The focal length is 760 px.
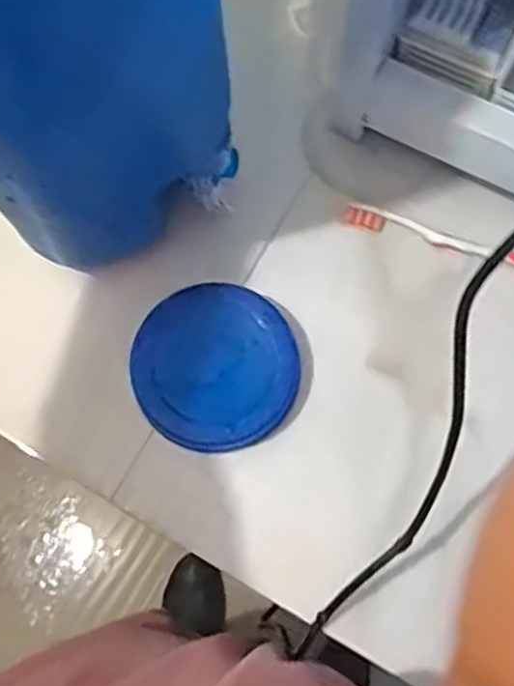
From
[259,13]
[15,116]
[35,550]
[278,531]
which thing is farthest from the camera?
[35,550]

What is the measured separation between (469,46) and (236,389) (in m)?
0.283

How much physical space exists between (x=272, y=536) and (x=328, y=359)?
0.139 metres

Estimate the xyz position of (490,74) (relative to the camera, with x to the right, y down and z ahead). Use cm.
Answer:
(15.8, -18.2, 51.7)

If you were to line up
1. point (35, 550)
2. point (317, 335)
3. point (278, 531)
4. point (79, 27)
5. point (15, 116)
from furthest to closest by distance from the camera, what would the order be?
point (35, 550)
point (317, 335)
point (278, 531)
point (15, 116)
point (79, 27)

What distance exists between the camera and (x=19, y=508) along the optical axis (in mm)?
1381

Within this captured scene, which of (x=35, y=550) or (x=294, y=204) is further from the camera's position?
(x=35, y=550)

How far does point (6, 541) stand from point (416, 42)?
1.173m

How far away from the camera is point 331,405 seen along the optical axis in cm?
56.1

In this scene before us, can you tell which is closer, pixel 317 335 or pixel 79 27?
pixel 79 27

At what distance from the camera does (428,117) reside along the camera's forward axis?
54.5cm

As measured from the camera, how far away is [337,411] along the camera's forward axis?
56.0 centimetres

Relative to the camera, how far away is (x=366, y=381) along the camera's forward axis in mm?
567

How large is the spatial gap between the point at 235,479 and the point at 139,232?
0.195 metres

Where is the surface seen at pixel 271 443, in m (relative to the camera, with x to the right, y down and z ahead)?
(0.011, 0.074, 0.551)

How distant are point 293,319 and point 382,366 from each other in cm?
7.6

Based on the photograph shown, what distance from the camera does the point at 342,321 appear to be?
0.580 meters

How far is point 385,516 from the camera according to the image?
1.733 feet

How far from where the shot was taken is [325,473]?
543 millimetres

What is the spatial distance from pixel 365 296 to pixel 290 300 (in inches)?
2.30

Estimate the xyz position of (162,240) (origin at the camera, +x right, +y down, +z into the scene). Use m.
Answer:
(-0.073, -0.080, 0.593)

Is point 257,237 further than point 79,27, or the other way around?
point 257,237

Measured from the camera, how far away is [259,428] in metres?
0.531
